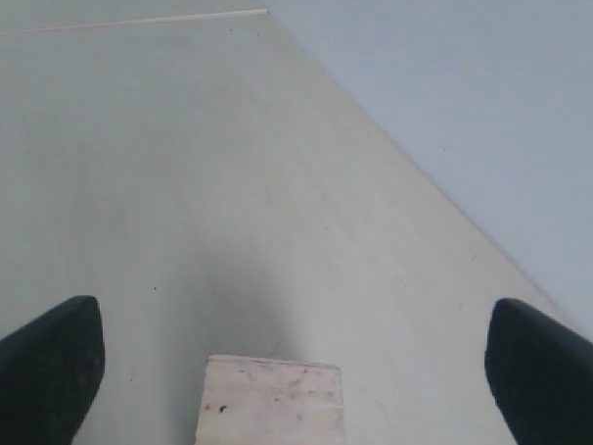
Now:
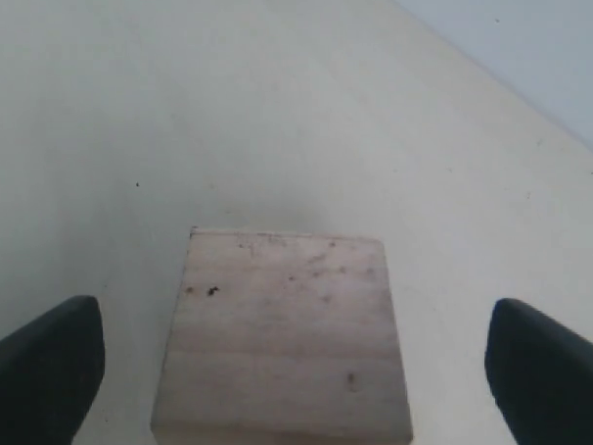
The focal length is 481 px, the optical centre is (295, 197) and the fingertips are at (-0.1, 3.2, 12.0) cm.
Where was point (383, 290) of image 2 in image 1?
[338, 410]
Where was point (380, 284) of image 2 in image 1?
[336, 405]
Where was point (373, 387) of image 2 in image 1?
out of view
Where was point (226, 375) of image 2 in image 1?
out of view
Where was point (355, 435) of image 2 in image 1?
out of view
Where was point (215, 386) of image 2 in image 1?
out of view
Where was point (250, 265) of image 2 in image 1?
[248, 387]
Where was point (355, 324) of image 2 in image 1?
[318, 437]
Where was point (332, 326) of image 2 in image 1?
[303, 439]
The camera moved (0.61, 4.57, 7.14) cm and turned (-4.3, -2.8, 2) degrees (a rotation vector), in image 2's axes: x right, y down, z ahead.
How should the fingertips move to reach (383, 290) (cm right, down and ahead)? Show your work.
Match in image 1: (338, 410)
Lens distortion: small
Corrected for the turn = (338, 410) rotated by (4.3, 2.8, -2) degrees = (367, 367)
Parallax in y = 367 − 290 = 77 px
Pixels from centre = 367 − 197 = 170 px
Depth = (focal length × move down − pixels from centre × move ahead) / parallax = (481 × 4.57 − 170 × 7.14) / 77 = (2198.17 − 1213.8) / 77 = 984.37 / 77 = 12.8 cm
Right of the camera = (x − centre x) × depth / focal length = (383 − 295) × 12.8 / 481 = 2.3 cm
Down from the camera = (y − centre y) × depth / focal length = (290 − 197) × 12.8 / 481 = 2.5 cm
Offset = (right, down, depth) − fingertips = (2.3, 2.5, 12.8) − (-0.1, 3.2, 12.0) = (2.4, -0.7, 0.8) cm
Between the fingers? maybe
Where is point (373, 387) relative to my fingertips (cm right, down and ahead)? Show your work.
Match in image 1: out of view, so can't triangulate
Depth by eye ≈ 12.0 cm
Right of the camera = (x − centre x) × depth / focal length = (373 − 295) × 12.0 / 481 = 1.9 cm
Down from the camera = (y − centre y) × depth / focal length = (387 − 197) × 12.0 / 481 = 4.7 cm
Offset = (right, down, depth) − fingertips = (1.9, 4.7, 12.0) − (-0.1, 3.2, 12.0) = (2.0, 1.5, 0.0) cm
Between the fingers? maybe
